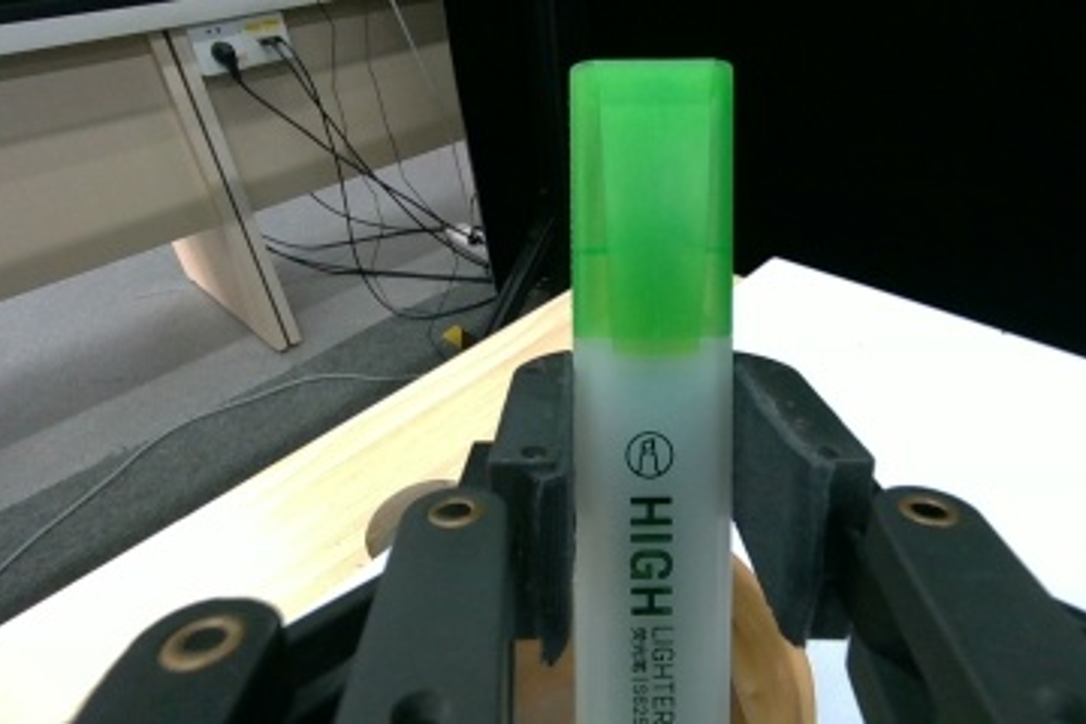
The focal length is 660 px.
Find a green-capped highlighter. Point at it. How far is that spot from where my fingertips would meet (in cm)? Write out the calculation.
Where the fingertips would meet: at (653, 405), depth ~ 11.4 cm
Green-capped highlighter: at (647, 104), depth ~ 8.5 cm
Ahead = object depth - fingertip depth = 8.5 - 11.4 = -2.9 cm
Right of the fingertips ~ -0.3 cm
Down from the fingertips ~ -4.1 cm
Straight-line distance = sqrt(ahead**2 + right**2 + down**2) = sqrt((-2.9)**2 + (-0.3)**2 + (-4.1)**2) = 5.0 cm
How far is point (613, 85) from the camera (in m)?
0.085
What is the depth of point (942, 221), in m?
0.793
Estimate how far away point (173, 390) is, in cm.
157.8
